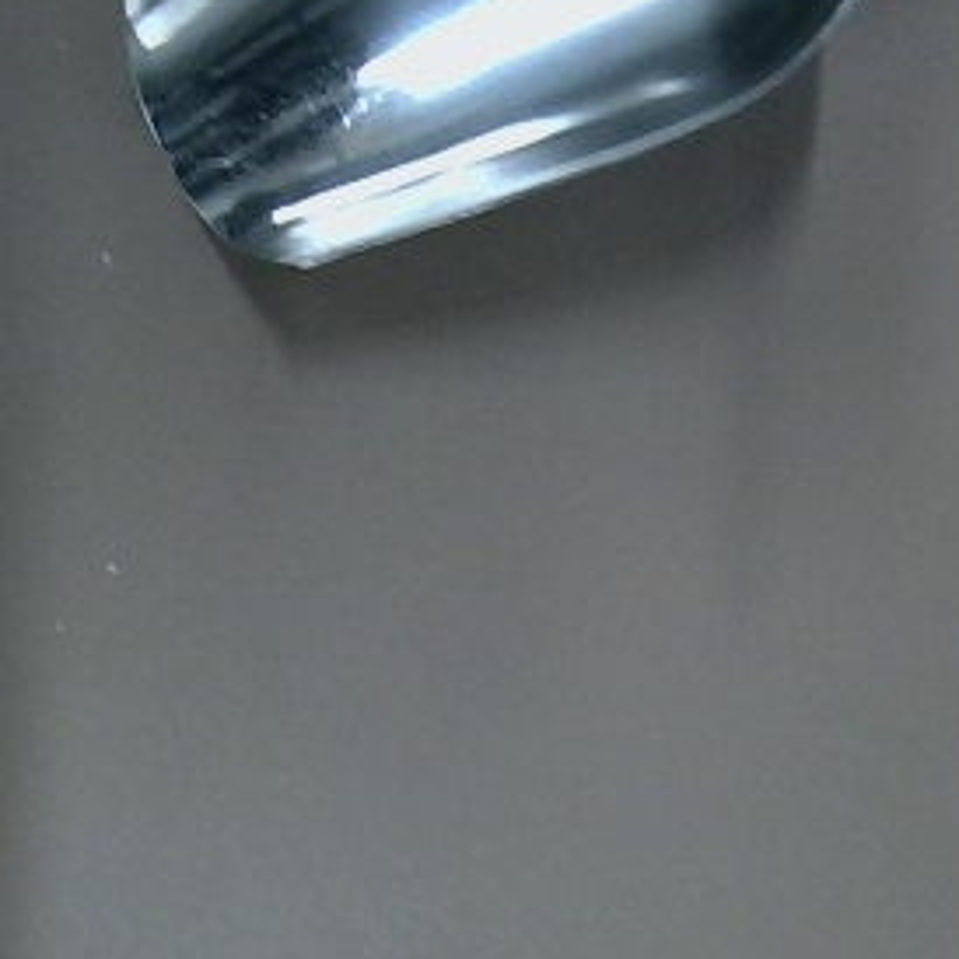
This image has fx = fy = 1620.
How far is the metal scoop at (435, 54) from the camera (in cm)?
31.4
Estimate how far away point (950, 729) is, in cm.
34.9
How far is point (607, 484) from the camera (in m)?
0.34
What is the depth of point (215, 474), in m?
0.34
